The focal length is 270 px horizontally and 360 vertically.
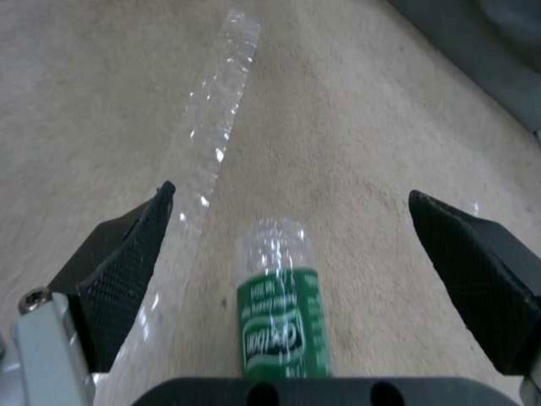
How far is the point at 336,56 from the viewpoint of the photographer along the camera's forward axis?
14.82 inches

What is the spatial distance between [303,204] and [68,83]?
192 mm

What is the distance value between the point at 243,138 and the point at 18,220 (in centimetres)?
15.8

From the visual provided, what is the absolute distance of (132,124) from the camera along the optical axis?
20.3cm

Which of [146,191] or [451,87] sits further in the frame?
[451,87]

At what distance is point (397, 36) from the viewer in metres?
0.507

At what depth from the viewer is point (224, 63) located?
272 mm

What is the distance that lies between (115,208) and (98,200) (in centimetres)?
1.0

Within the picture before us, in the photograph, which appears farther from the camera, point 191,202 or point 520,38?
point 520,38

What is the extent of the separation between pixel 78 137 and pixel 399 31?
0.549 metres

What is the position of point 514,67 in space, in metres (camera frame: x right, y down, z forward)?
(0.600, -0.253, 0.676)

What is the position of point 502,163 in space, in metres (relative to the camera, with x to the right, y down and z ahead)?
(0.422, -0.056, 0.501)

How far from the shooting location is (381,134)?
1.160ft

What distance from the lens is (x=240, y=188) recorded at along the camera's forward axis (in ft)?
0.738

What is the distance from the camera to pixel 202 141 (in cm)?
22.5

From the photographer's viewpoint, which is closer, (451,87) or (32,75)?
(32,75)

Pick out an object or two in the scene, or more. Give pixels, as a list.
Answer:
- bottle (282, 304)

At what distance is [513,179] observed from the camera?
0.496 m
